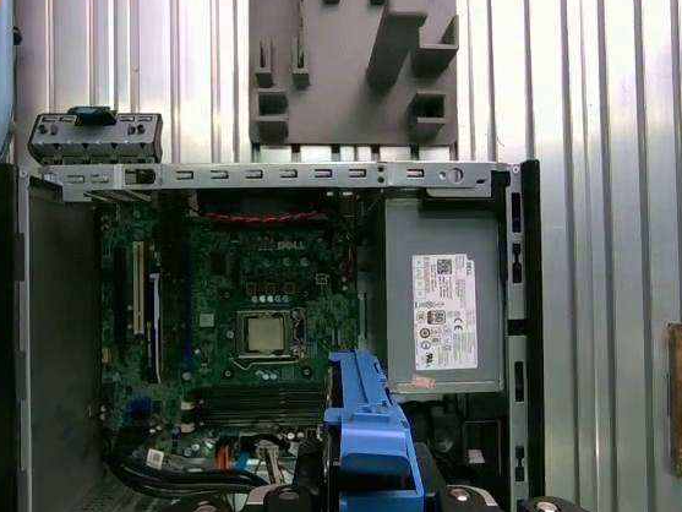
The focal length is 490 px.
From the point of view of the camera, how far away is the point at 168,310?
398 millimetres

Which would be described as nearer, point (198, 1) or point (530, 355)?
point (530, 355)

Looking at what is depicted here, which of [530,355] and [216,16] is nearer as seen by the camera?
[530,355]

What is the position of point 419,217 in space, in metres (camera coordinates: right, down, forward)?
(0.053, -0.026, 0.328)

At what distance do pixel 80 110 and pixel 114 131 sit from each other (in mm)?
25

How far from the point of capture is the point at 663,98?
1.667 feet

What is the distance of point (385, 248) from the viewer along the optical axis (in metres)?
0.332

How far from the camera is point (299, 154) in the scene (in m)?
0.486

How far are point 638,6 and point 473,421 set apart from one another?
472 millimetres

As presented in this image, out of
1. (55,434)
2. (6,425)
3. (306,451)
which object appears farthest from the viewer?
(55,434)

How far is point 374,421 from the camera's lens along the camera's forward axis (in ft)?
0.425

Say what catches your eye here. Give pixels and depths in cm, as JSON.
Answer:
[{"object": "motherboard", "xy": [246, 322], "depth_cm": 45.3}, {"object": "carrier", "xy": [369, 452], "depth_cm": 11.6}]

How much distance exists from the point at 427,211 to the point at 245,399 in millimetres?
253

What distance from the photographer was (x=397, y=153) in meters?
0.488

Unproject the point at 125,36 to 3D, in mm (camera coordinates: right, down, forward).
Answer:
(-214, -218, 479)

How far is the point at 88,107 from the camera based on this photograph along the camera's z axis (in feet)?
1.111

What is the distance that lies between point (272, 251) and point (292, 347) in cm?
9.2

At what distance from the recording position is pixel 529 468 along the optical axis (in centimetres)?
31.5
